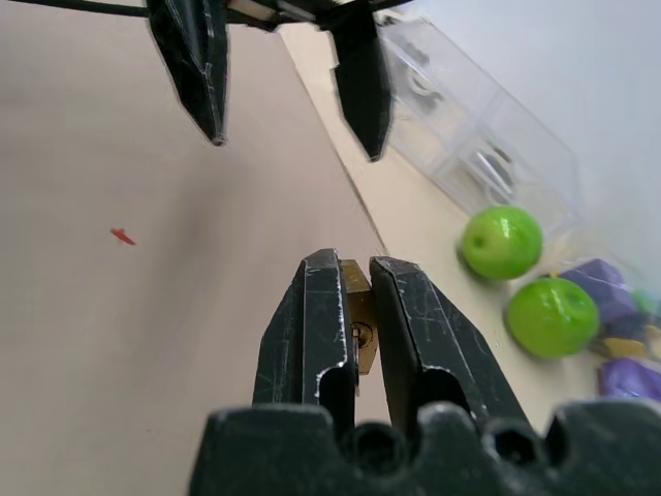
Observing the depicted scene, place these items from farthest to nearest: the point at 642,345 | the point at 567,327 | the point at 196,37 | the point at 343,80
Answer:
the point at 642,345, the point at 567,327, the point at 343,80, the point at 196,37

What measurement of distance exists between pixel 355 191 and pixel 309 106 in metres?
0.12

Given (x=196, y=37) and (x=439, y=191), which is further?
(x=439, y=191)

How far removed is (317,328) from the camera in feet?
0.22

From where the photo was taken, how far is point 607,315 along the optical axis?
1.329 ft

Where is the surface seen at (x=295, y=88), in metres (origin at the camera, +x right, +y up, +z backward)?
(-0.033, 0.177, -0.452)

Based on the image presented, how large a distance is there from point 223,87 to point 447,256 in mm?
326

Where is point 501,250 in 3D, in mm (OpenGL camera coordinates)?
(167, -3, -384)

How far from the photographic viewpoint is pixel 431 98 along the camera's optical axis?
456mm

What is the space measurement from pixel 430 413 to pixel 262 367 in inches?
1.03

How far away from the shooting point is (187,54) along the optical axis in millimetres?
129

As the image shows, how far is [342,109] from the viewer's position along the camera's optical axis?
0.686 feet

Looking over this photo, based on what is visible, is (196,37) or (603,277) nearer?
(196,37)

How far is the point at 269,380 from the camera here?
0.06 meters

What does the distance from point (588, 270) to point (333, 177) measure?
279mm

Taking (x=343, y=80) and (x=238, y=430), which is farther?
(x=343, y=80)

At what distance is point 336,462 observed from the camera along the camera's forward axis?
0.152 feet

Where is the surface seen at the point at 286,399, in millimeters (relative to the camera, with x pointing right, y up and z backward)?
(-6, -22, -59)

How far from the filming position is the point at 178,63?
0.437 ft

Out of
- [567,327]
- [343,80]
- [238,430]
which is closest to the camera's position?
[238,430]

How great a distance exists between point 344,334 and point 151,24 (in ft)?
0.42

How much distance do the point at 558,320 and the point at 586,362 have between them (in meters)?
0.12

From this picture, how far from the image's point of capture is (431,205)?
46.0 centimetres
